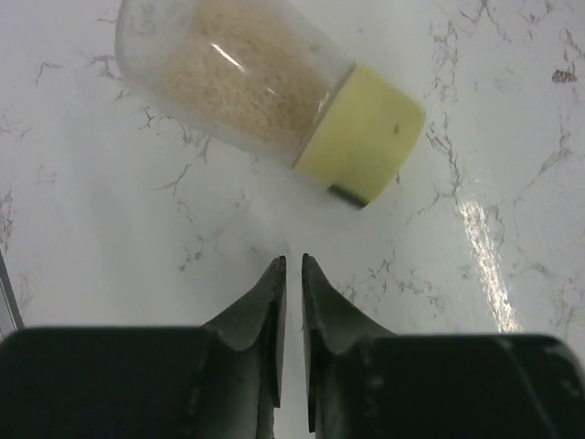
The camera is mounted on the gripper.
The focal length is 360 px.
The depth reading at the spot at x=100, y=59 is 17.8 cm.
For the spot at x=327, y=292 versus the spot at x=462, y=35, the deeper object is the spot at x=462, y=35.
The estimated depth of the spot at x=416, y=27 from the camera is 16.7 cm.
